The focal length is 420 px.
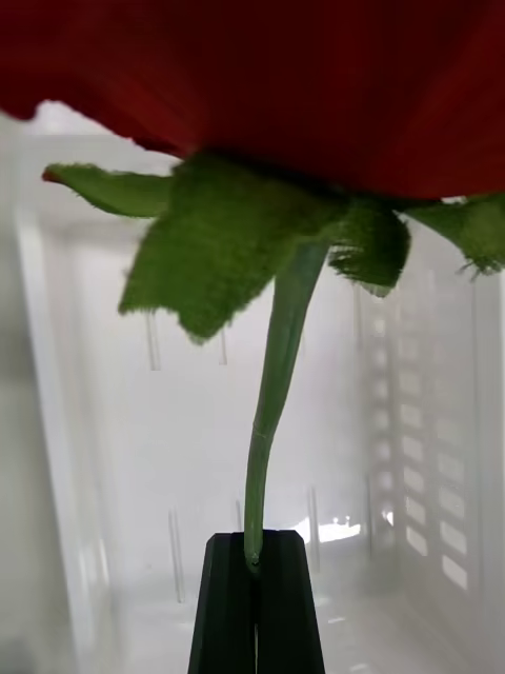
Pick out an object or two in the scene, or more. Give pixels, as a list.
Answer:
- red rose [275,84]

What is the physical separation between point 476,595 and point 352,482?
0.104 meters

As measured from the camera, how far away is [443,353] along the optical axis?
0.898ft

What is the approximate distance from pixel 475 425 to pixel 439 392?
1.36 inches

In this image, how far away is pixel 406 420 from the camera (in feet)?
1.032

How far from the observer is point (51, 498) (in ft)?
0.968

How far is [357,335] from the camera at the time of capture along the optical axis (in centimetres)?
31.8

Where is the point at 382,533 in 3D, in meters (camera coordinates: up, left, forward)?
(-0.159, -0.110, 0.334)

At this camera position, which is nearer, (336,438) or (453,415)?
(453,415)

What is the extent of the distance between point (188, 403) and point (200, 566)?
124mm

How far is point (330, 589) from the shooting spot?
331mm

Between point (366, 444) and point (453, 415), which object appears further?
point (366, 444)

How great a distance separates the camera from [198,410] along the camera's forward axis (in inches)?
11.81

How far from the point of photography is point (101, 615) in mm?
286

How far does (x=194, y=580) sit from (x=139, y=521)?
0.063 meters

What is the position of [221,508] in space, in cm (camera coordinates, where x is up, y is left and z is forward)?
(-12.7, 1.9, 30.8)

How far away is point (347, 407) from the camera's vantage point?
32.1cm
